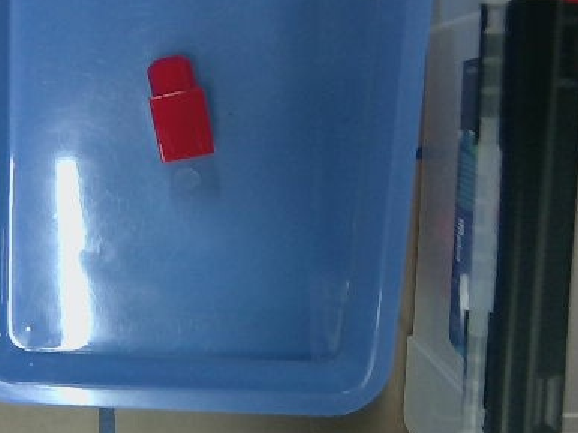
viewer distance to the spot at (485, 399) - 30.1 cm
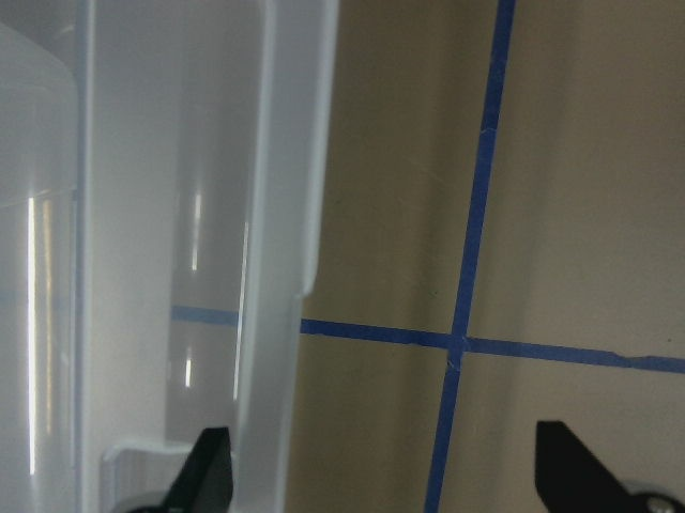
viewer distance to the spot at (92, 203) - 31.2 cm
